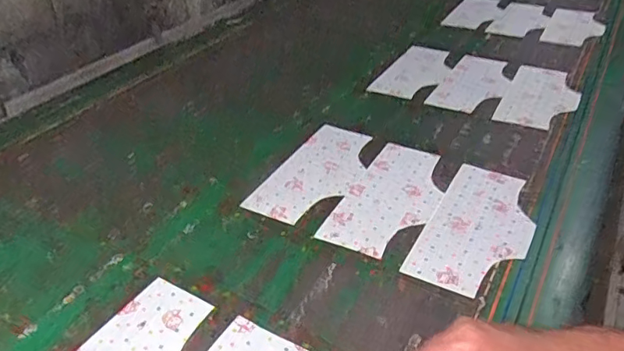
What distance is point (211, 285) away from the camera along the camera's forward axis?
2.397ft

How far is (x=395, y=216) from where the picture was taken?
83.9cm

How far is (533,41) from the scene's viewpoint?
1533 mm

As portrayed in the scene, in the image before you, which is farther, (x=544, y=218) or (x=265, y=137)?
(x=265, y=137)

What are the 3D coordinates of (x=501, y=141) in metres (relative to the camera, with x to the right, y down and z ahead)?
(0.391, -0.070, 1.026)

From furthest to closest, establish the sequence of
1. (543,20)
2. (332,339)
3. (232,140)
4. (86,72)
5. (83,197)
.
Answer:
(543,20) > (86,72) > (232,140) > (83,197) > (332,339)

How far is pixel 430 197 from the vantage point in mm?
876

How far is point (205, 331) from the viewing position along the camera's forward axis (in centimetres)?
66.6

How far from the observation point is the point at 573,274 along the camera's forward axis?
72.5 cm

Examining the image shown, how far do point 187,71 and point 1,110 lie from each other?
0.491 meters

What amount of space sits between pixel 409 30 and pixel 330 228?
0.975 meters

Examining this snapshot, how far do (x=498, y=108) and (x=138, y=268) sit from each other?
2.807 feet

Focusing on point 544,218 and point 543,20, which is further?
point 543,20

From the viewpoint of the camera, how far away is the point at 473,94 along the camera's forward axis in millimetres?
1208

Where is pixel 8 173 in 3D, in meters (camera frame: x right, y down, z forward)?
(-0.610, -0.004, 1.003)

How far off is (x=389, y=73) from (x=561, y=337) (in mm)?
972

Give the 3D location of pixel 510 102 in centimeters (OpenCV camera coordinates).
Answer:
(46.7, -17.2, 117.2)

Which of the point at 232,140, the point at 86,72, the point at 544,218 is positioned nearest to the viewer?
the point at 544,218

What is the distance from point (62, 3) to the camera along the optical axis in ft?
6.048

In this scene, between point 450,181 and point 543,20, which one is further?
point 543,20

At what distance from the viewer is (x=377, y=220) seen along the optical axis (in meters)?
0.834

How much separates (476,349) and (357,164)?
613 millimetres

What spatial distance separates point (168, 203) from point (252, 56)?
777 mm
